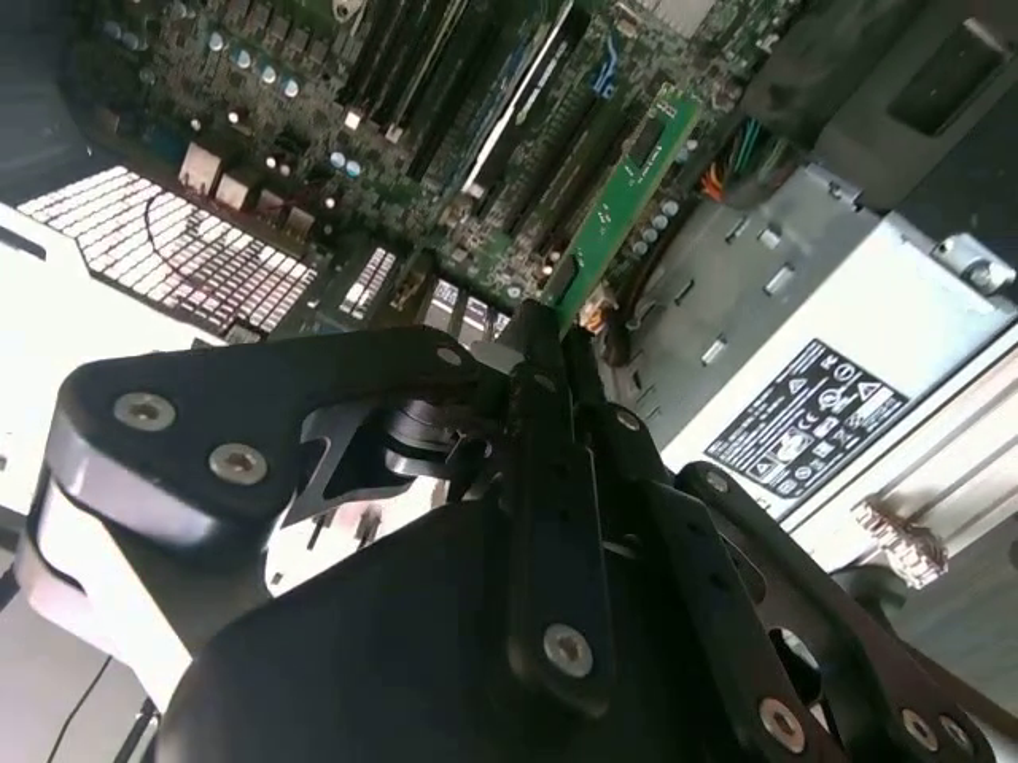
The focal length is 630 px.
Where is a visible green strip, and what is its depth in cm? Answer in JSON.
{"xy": [630, 186], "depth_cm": 16.0}
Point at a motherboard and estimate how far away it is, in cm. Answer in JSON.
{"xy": [511, 139], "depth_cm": 27.3}
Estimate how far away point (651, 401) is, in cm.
29.2
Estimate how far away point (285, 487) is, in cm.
7.5
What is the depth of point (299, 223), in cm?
35.3
